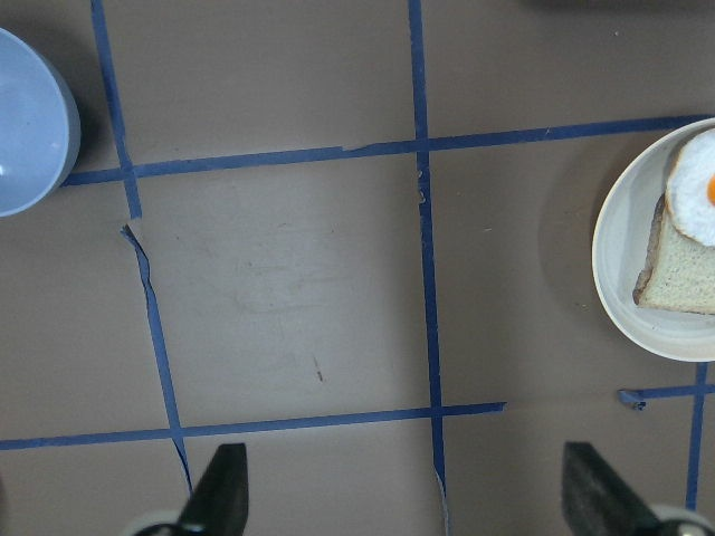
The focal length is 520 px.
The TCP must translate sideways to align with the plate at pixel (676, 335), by 25.7 centimeters to the right.
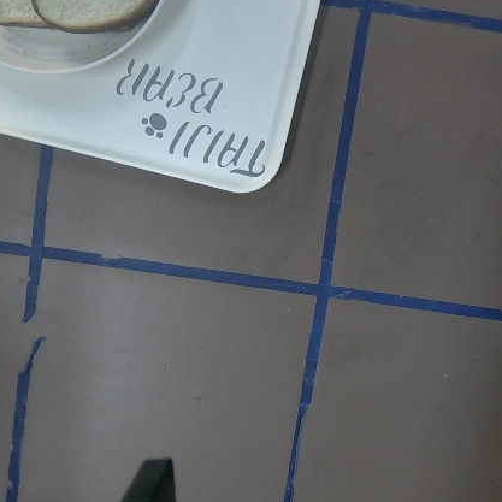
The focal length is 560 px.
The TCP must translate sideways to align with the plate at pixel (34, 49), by 22.9 centimeters to the left.
